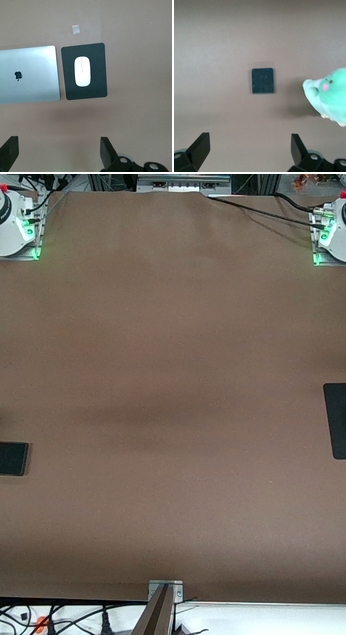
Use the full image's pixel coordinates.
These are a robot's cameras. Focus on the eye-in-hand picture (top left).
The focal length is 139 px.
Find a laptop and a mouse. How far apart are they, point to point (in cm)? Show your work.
Laptop: at (19, 75), depth ≈ 54.3 cm
Mouse: at (82, 71), depth ≈ 53.7 cm
Offset across the image ≈ 24.8 cm
Depth offset = 54.3 - 53.7 = 0.6 cm
Straight-line distance = √(offset across the image² + depth offset²) = √(24.8² + 0.6²) = 24.8 cm
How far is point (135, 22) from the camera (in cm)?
49.3
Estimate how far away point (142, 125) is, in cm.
57.3
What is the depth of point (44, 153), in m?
0.624
